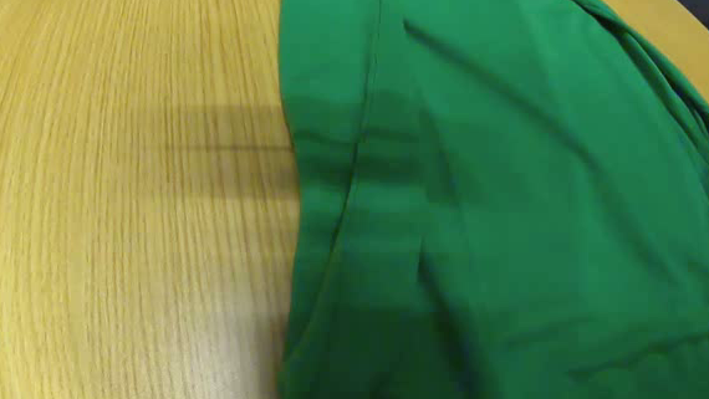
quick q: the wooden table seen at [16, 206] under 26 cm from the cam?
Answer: Yep.
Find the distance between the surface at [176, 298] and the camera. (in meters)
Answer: 0.139 m.
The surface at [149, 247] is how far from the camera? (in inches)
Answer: 5.7 in.
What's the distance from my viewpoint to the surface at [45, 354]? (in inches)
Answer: 4.6 in.
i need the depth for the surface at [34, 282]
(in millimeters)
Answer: 128 mm.
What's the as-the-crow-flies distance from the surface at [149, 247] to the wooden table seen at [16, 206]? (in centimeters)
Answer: 7.9 cm.
